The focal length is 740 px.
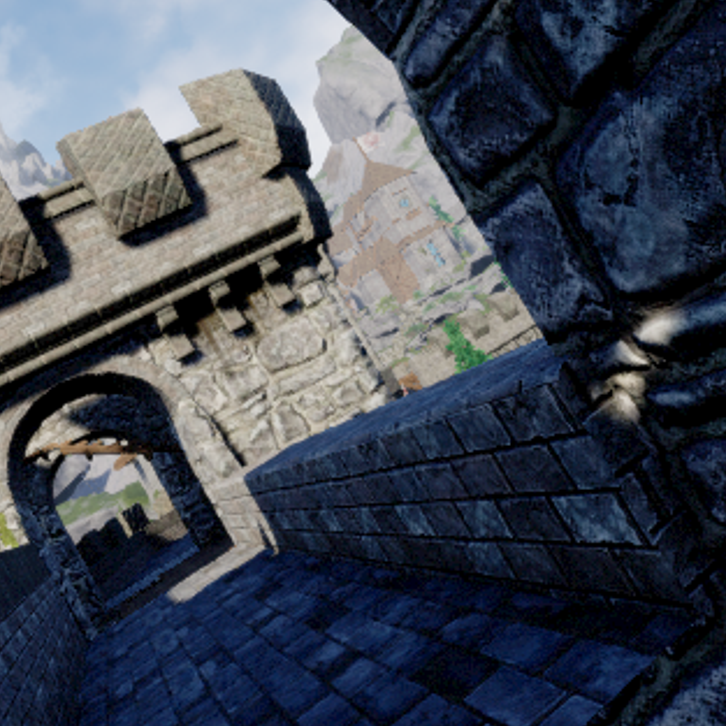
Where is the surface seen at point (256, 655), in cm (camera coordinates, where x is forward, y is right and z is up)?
(552, -80, -213)

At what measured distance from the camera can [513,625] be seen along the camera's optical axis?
11.8 ft

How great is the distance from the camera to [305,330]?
43.0 feet

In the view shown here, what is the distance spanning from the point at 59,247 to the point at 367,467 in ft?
28.0

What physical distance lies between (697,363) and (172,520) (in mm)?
29200

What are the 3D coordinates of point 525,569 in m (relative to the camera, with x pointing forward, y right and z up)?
(3.80, 0.80, -1.02)

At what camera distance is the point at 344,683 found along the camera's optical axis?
4.11 m

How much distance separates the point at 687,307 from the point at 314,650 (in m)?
3.56

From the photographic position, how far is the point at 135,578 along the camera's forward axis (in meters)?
22.9

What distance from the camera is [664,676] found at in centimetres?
270

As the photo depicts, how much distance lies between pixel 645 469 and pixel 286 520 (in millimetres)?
5736

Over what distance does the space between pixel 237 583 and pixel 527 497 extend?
20.4ft

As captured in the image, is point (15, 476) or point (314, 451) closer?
point (314, 451)

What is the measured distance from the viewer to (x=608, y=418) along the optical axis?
2841 millimetres

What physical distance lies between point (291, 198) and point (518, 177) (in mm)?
10709

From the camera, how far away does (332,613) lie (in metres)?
5.53

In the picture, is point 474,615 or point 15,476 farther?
point 15,476

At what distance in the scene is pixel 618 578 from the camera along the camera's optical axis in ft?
10.3

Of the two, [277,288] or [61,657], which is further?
[277,288]

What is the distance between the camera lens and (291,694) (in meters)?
4.35

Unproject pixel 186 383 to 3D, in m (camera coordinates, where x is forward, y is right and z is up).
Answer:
(12.26, -2.97, -0.33)

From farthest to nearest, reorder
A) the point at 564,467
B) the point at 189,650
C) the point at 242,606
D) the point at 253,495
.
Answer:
the point at 253,495, the point at 242,606, the point at 189,650, the point at 564,467

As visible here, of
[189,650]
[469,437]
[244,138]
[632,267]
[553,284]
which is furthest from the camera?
[244,138]
